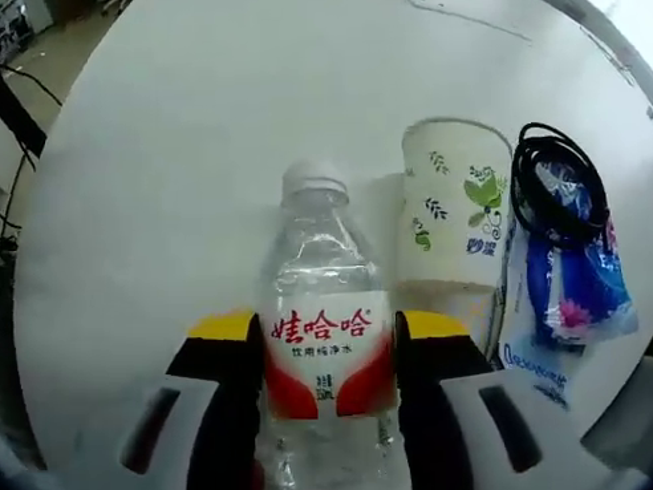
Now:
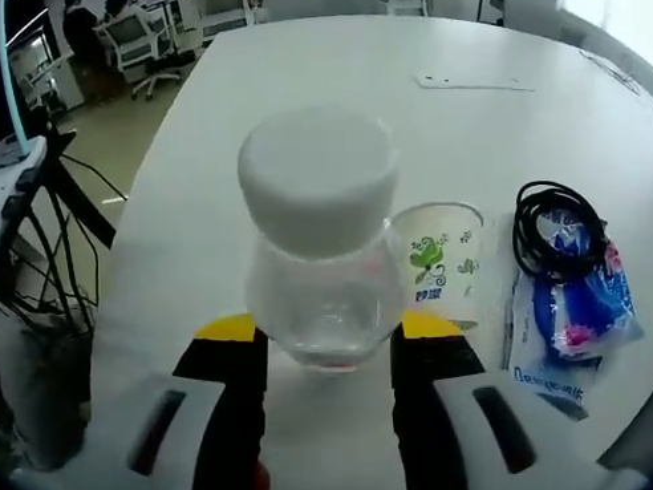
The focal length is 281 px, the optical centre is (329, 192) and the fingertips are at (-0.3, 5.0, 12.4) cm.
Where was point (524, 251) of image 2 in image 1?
[522, 199]
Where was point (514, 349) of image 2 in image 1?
[505, 321]
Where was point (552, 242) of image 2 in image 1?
[552, 196]
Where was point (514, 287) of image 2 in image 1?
[509, 242]
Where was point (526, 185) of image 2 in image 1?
[528, 124]
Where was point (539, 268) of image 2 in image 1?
[536, 224]
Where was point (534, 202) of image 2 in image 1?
[534, 146]
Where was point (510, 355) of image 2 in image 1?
[501, 327]
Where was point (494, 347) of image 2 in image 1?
[484, 314]
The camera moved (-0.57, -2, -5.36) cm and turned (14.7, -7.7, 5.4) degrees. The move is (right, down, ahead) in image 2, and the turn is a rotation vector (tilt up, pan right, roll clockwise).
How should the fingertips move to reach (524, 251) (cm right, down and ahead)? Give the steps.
Match in image 1: (522, 199)
Lens distortion: too large to triangulate
Estimated depth: about 20.3 cm
Right of the camera: about 17.5 cm
Down from the camera: about 5.3 cm
Offset = (right, down, depth) - fingertips = (17.5, 5.3, 20.3) - (-0.3, 5.0, 12.4) = (17.8, 0.3, 7.9) cm
Between the fingers? no
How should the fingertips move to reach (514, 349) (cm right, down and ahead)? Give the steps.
Match in image 1: (505, 321)
Lens distortion: too large to triangulate
Estimated depth: about 14.7 cm
Right of the camera: about 13.4 cm
Down from the camera: about 11.5 cm
Offset = (right, down, depth) - fingertips = (13.4, 11.5, 14.7) - (-0.3, 5.0, 12.4) = (13.7, 6.5, 2.3) cm
Between the fingers? no
